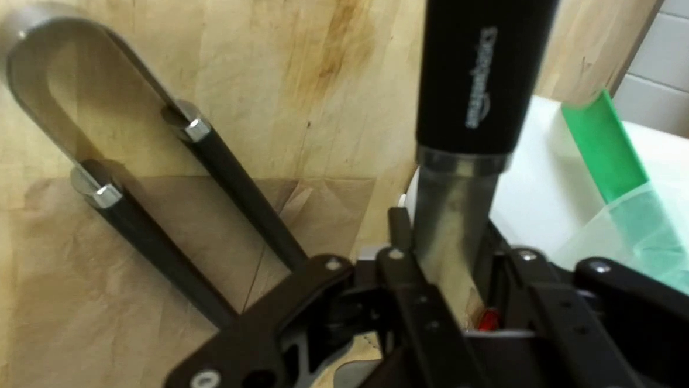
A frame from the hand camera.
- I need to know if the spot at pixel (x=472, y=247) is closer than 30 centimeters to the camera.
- Yep.
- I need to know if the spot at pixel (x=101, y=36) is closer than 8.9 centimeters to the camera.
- Nope.
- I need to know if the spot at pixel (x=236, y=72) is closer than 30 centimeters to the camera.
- Yep.
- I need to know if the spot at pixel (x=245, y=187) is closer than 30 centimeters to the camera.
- Yep.
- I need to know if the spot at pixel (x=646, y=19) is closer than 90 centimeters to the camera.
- Yep.
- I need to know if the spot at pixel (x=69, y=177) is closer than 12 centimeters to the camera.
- Nope.
